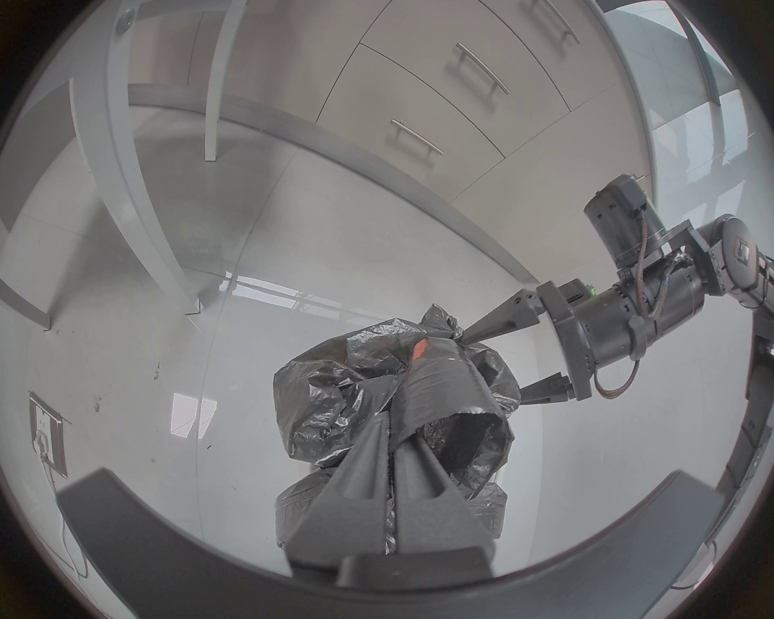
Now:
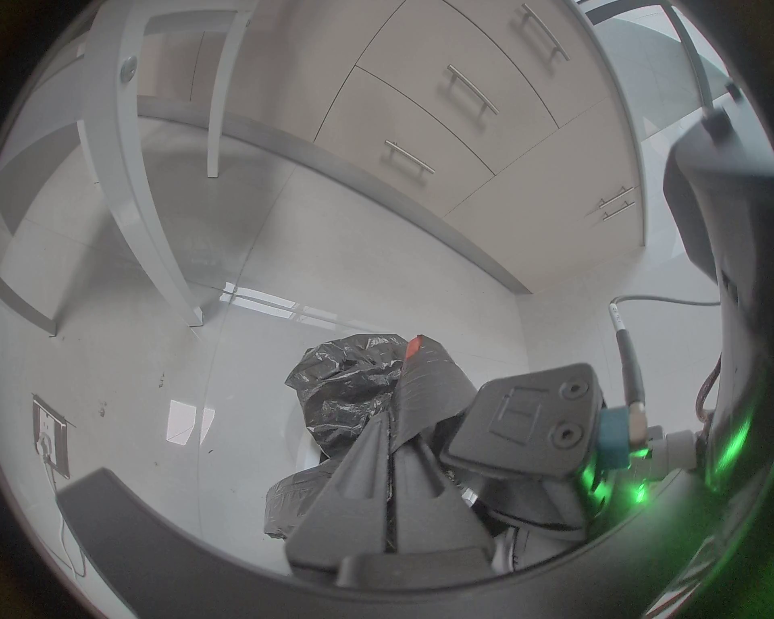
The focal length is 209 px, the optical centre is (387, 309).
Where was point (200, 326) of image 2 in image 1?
[197, 314]
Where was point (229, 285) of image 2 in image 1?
[228, 274]
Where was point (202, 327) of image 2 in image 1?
[199, 314]
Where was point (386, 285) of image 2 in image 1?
[392, 271]
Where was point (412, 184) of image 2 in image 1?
[419, 166]
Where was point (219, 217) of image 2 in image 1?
[217, 201]
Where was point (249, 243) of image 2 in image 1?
[249, 227]
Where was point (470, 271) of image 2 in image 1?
[477, 259]
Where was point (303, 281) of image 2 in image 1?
[306, 266]
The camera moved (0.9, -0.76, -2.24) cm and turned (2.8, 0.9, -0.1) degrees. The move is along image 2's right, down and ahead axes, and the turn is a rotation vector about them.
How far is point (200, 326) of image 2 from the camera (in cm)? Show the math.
In image 1: (197, 314)
Lens distortion: too large to triangulate
Estimated depth ≈ 28.7 cm
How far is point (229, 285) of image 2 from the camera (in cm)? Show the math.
In image 1: (228, 274)
Lens distortion: too large to triangulate
Estimated depth ≈ 33.7 cm
